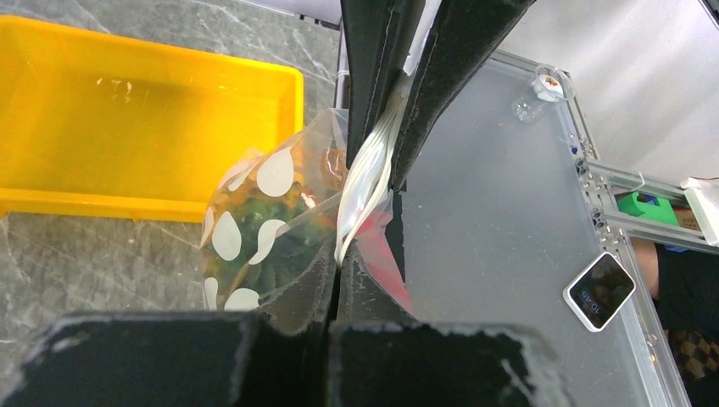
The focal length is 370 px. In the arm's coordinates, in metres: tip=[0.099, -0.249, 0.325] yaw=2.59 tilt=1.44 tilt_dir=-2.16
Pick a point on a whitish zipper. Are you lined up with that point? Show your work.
Whitish zipper: at (365, 182)
Spot straight below the gripper: (343, 248)
Error right in the image ≈ -0.004 m
Error up in the image ≈ 0.005 m
Image right, in the arm's axes = (cos(yaw), sin(yaw)) = (cos(2.59), sin(2.59)) = (-0.852, 0.524)
Image up, in the arm's axes = (-sin(yaw), cos(yaw)) = (-0.524, -0.852)
Move = error right × image right + error up × image up = -0.004 × (-0.852, 0.524) + 0.005 × (-0.524, -0.852) = (0.001, -0.006) m
Target = tip + move = (0.099, -0.249) + (0.001, -0.006) = (0.100, -0.255) m
Length of the move = √(0.001² + (-0.006)²) = 0.006 m
Lined up (within 0.02 m)? 0.006 < 0.02, so yes
